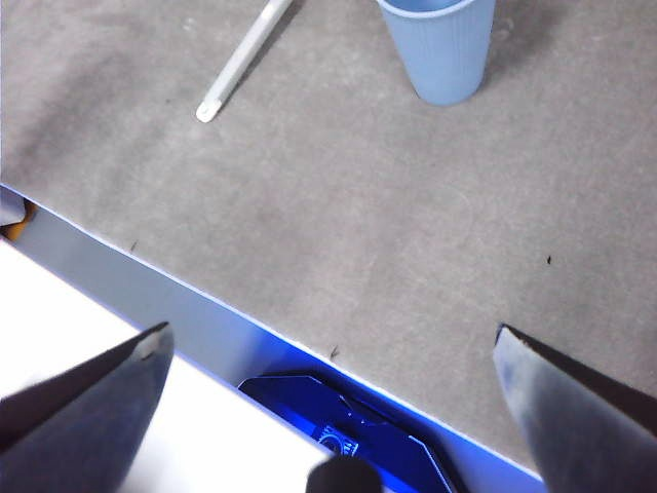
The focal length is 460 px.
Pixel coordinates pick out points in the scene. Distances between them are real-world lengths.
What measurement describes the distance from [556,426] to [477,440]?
21.0 centimetres

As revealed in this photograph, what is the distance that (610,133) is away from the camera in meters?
0.33

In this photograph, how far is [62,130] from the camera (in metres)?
0.51

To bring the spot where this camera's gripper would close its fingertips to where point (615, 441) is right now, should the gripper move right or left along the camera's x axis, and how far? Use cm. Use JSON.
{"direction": "right", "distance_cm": 5.2}

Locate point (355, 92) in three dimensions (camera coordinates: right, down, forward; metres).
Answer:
(0.017, -0.135, 0.411)

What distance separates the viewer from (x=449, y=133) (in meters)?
0.37

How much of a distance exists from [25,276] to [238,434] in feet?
0.92

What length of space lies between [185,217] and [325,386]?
0.82 metres

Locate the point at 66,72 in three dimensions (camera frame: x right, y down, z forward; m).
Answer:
(-0.317, -0.203, 0.545)

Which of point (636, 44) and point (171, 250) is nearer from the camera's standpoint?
point (636, 44)

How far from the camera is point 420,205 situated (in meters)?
0.36

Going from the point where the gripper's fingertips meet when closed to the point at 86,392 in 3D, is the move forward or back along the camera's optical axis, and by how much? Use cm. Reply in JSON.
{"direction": "back", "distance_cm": 4.4}

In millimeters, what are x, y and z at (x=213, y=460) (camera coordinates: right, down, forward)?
(-90, 158, 340)

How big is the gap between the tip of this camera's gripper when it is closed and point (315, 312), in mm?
222

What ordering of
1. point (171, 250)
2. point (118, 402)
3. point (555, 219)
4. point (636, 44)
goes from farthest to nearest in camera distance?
point (171, 250) → point (636, 44) → point (555, 219) → point (118, 402)

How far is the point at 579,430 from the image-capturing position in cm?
9.6

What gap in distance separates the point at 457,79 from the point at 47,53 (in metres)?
0.51

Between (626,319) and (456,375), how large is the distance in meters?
0.11

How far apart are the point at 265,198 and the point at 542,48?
10.05 inches

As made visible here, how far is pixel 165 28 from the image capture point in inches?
20.41

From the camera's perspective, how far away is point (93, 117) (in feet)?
1.65

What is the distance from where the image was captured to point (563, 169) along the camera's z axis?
332 mm

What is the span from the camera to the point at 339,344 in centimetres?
33.9

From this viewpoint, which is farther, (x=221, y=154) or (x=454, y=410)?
(x=221, y=154)

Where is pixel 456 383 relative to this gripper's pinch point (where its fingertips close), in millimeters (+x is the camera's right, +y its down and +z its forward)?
(79, 66, 173)

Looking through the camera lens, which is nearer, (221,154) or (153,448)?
(153,448)

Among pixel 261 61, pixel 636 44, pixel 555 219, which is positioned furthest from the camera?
pixel 261 61
